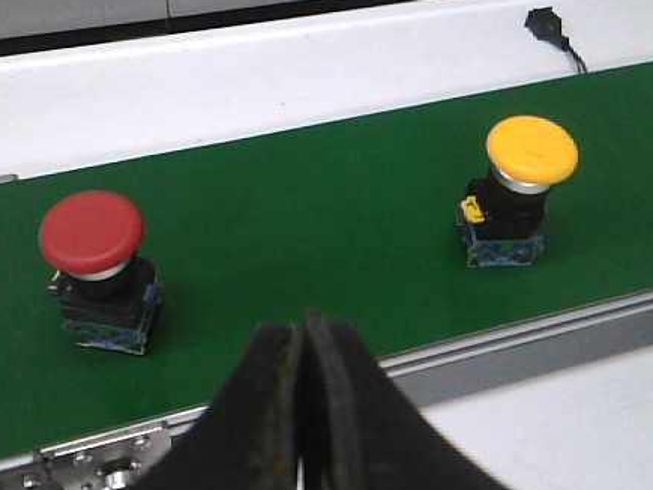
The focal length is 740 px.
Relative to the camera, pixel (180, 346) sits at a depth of 0.337 metres.
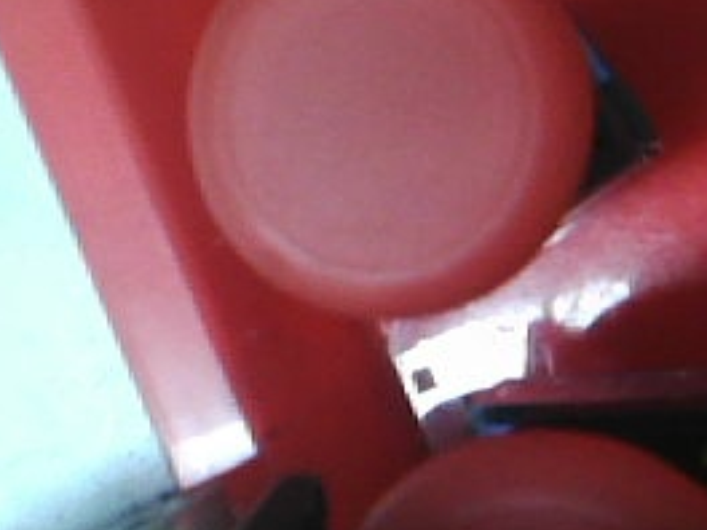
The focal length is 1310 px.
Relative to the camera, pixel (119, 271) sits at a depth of 0.169 metres.
